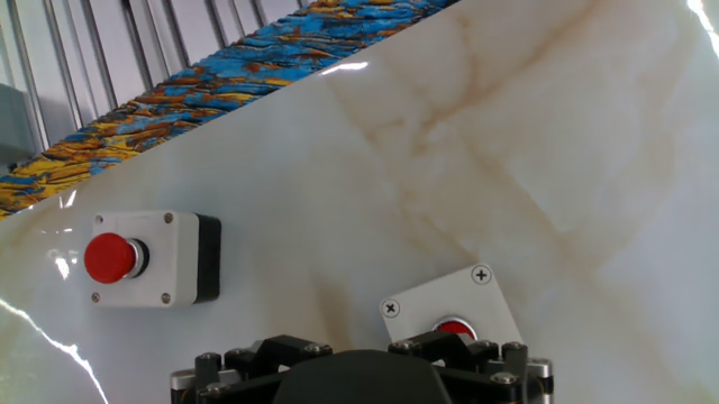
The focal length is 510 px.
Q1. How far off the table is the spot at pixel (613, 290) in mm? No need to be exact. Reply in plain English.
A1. Its height is 0 mm.

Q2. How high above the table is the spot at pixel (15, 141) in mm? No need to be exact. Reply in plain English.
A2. Its height is 20 mm.

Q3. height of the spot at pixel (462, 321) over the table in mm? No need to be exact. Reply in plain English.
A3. It's 94 mm up.

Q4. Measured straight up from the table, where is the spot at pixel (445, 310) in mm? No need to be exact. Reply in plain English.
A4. Its height is 84 mm.

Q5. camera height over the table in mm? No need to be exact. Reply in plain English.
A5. It's 404 mm up.

